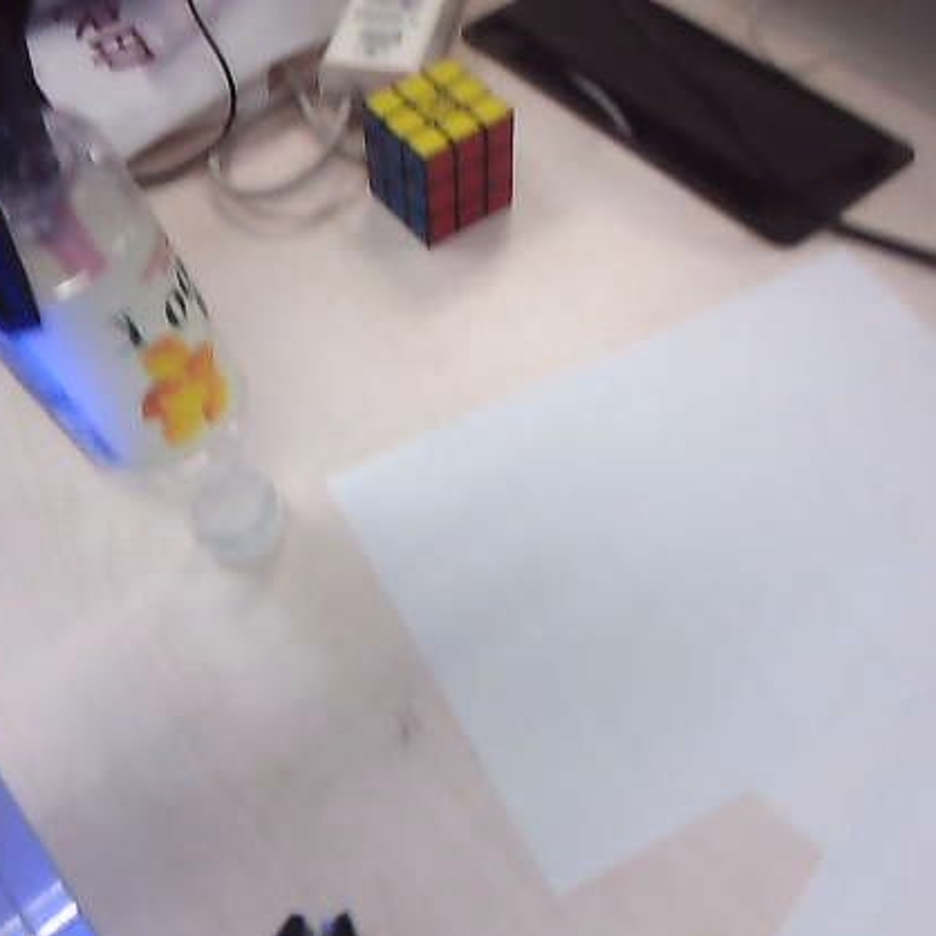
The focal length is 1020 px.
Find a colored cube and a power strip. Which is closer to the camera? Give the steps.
Colored cube: at (435, 128), depth: about 51.5 cm
Power strip: at (386, 39), depth: about 58.2 cm
Compare the depths: 51.5 < 58.2
Closer: colored cube
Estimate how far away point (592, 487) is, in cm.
46.8
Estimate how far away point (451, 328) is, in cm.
52.3
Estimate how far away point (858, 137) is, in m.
0.57
